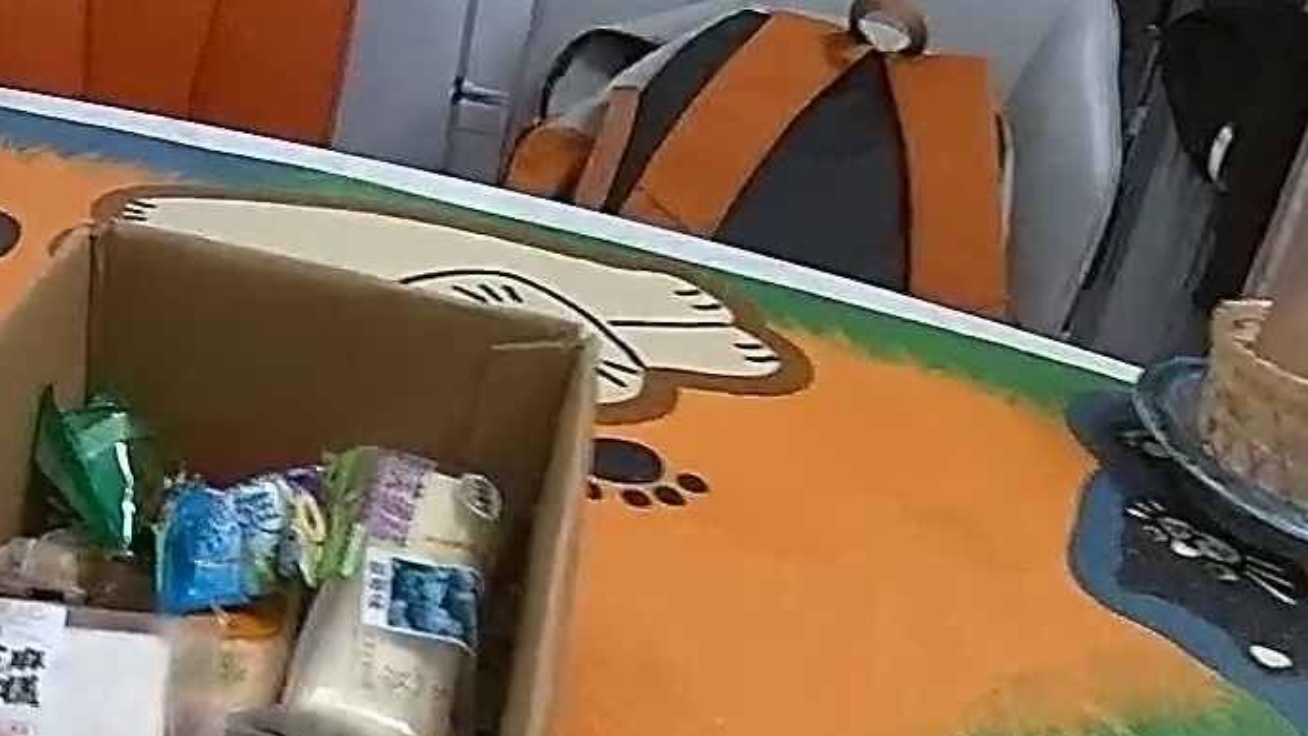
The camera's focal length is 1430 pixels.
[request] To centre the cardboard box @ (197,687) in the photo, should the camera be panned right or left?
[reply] Left.
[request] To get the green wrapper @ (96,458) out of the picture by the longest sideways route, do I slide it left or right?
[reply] Right.
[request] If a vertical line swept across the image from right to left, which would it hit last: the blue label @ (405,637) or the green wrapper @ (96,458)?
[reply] The green wrapper.
